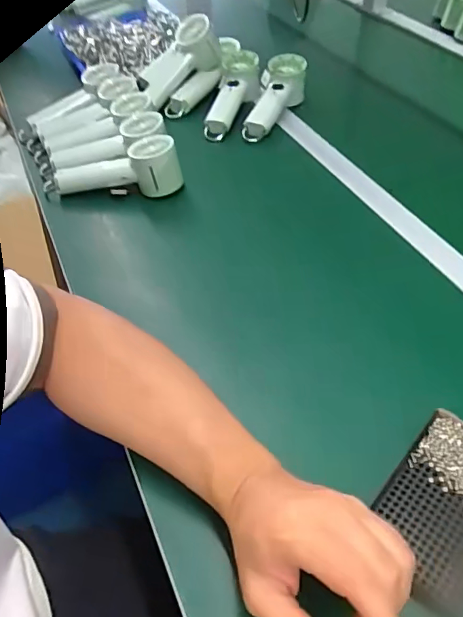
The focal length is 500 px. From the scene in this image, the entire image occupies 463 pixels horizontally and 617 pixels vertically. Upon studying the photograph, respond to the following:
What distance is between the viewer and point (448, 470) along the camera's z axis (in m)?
0.406

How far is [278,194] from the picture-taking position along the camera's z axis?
2.376 feet

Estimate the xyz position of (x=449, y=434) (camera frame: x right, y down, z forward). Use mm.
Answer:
(185, 106, 422)

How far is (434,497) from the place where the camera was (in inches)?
15.53

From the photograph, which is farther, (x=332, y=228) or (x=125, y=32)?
(x=125, y=32)

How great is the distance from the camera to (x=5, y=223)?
29.37 inches

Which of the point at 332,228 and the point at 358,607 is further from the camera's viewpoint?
the point at 332,228

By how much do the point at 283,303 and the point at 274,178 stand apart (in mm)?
199

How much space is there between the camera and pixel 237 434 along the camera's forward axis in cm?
39.2

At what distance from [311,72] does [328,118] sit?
0.365 ft

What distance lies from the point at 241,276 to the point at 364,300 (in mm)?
171

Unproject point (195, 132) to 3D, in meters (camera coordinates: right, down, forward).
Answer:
(-0.058, -0.279, 0.792)

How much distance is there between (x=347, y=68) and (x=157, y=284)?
592 mm

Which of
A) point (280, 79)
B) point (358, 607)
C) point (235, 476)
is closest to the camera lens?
point (358, 607)

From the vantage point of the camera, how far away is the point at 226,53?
872mm

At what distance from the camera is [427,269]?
589 mm

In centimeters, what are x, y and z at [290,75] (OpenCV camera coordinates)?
(9.9, -38.7, 82.9)

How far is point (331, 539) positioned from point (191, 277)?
1.546 ft

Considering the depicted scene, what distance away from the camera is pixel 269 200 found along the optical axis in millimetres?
722

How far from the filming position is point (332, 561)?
0.286m

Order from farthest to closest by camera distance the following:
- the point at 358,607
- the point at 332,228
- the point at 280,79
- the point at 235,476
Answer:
the point at 280,79, the point at 332,228, the point at 235,476, the point at 358,607

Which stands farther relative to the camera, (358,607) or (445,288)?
(445,288)

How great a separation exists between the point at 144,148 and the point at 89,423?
0.384m
